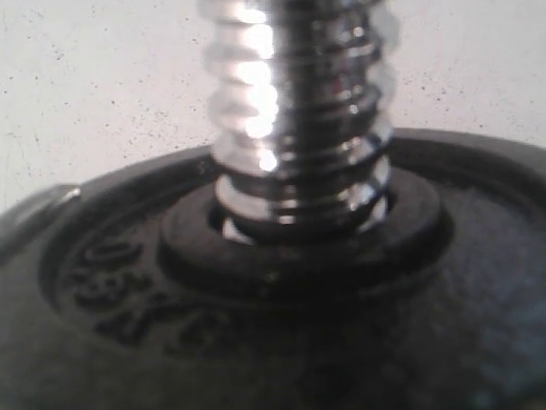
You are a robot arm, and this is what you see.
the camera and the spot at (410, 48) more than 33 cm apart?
no
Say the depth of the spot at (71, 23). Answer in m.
0.217 m
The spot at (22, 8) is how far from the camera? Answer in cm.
22.0 cm
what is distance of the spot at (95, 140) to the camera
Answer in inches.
8.5 in
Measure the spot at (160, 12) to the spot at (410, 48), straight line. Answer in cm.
10.3 cm
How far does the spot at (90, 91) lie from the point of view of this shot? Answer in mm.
216 mm
